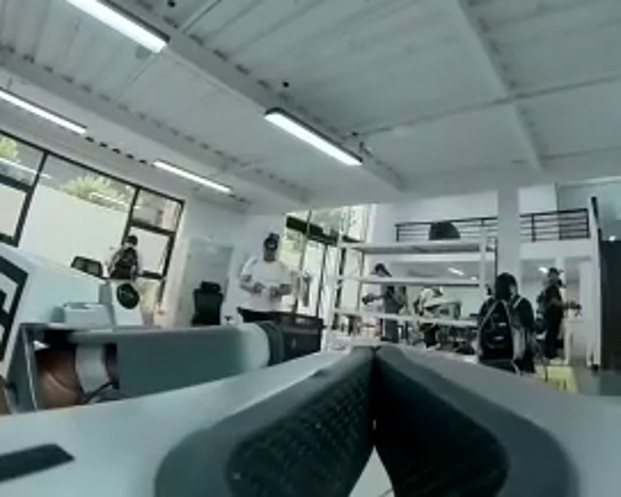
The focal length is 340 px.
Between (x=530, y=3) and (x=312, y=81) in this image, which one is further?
(x=312, y=81)

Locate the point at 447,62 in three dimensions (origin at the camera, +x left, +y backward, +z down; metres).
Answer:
(-1.018, -2.219, -1.395)

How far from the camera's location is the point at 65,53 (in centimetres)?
289.0

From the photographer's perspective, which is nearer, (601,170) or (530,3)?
(530,3)

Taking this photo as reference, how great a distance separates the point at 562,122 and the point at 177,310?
19.944ft

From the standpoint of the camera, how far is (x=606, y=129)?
2487 millimetres

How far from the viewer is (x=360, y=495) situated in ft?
6.364

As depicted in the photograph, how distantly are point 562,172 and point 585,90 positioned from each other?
1.433 meters

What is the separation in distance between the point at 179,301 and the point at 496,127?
5.423 metres

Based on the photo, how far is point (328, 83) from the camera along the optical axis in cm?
280.3

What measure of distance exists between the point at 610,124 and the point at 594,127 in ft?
0.535

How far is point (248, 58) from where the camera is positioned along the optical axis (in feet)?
8.666

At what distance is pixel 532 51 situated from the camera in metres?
1.864

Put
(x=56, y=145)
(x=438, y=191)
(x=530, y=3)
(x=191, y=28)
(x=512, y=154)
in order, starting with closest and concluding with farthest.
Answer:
(x=530, y=3) < (x=191, y=28) < (x=512, y=154) < (x=438, y=191) < (x=56, y=145)

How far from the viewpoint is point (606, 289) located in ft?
16.669

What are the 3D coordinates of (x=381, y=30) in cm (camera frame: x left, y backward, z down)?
(-45.7, -206.1, -150.9)

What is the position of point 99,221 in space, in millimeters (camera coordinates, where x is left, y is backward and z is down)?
(3616, -5678, -355)

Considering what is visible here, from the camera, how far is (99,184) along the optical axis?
560.2cm

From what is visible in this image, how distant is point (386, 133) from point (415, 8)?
1712mm

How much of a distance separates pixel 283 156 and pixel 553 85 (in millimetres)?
3350

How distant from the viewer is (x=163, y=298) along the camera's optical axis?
6.087 m

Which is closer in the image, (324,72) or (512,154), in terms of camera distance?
(324,72)

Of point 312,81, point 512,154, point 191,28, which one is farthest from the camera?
point 512,154
